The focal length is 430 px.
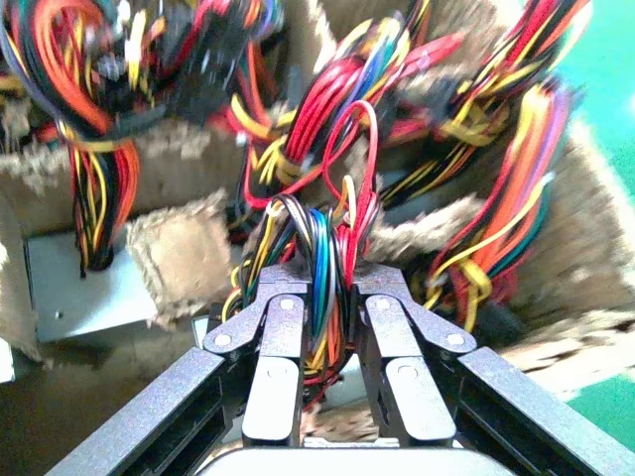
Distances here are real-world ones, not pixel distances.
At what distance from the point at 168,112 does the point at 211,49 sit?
0.112ft

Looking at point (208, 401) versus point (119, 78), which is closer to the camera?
point (208, 401)

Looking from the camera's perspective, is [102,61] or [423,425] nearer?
[423,425]

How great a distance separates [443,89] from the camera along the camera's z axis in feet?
0.63

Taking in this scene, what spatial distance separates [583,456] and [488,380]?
0.78 inches

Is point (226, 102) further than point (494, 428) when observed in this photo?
Yes

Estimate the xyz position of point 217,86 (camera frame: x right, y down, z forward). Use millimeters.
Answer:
(-45, -69, 195)

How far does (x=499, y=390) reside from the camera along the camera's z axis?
0.08m

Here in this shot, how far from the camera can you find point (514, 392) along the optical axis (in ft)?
0.27

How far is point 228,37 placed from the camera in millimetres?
192

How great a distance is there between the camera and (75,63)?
16.7 cm

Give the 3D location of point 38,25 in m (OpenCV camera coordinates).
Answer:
(-0.103, -0.078, 0.154)

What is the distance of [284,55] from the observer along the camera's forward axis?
228mm

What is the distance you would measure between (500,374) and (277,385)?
0.04 metres

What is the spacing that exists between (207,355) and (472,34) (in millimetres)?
224

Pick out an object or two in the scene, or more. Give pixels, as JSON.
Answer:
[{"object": "pulp dividers", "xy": [173, 254]}]

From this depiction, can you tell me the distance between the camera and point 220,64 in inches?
7.63

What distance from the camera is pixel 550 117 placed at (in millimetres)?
178
